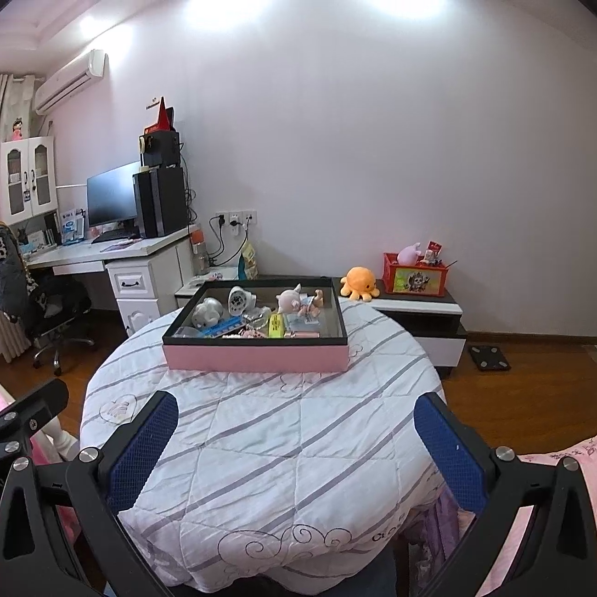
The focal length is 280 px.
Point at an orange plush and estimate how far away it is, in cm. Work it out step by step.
Pixel: (359, 283)
Edge pixels: (341, 283), (375, 284)
Span in pixels = √((375 - 341)² + (284 - 283)²) = 34 px
Physical span ≈ 17.0 cm
Depth = focal length × physical span / span in pixels = 280 × 17.0 / 34 = 140.0 cm
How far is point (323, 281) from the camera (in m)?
0.597
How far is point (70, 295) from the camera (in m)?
1.489
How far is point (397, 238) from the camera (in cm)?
148.1
